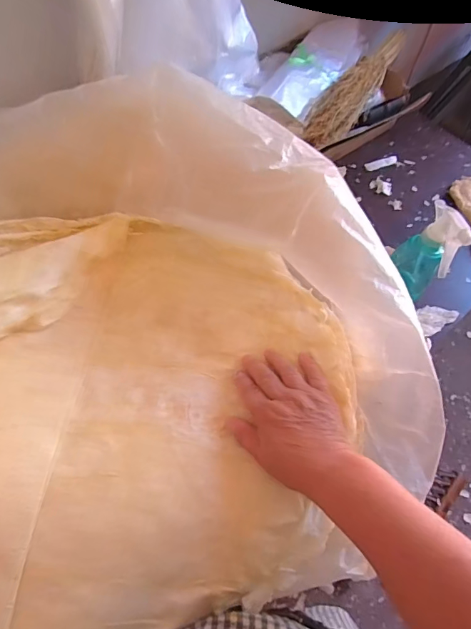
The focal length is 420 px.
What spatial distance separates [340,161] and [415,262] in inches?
11.60

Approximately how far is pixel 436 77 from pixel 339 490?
1.559 meters

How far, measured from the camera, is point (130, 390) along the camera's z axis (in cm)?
44.6

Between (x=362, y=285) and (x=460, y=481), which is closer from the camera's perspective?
(x=362, y=285)

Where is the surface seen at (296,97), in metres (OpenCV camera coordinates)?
(0.105, -0.373, 0.732)

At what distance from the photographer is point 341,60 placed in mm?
821

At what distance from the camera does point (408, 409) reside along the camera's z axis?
455 mm

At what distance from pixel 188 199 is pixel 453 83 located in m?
1.359

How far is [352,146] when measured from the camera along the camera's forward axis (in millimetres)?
825

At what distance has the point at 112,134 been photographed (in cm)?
51.5

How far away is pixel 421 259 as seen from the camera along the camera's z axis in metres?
0.635

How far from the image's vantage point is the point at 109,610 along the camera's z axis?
1.205ft

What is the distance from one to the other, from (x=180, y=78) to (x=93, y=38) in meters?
0.163

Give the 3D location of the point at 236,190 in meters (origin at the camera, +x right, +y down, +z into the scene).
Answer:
(0.001, -0.141, 0.483)

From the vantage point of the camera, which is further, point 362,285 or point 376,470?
point 362,285

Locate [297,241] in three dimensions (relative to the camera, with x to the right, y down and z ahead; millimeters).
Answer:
(67, -79, 460)

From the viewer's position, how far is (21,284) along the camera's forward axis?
0.452 m

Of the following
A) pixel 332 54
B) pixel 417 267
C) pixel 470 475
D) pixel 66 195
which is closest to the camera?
pixel 66 195

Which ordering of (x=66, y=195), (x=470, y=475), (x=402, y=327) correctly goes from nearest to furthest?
(x=402, y=327) < (x=66, y=195) < (x=470, y=475)

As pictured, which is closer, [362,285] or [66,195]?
[362,285]

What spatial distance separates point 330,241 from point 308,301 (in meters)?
0.079

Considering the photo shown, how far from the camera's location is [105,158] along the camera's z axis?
0.526 m

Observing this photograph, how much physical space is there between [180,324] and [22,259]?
184mm
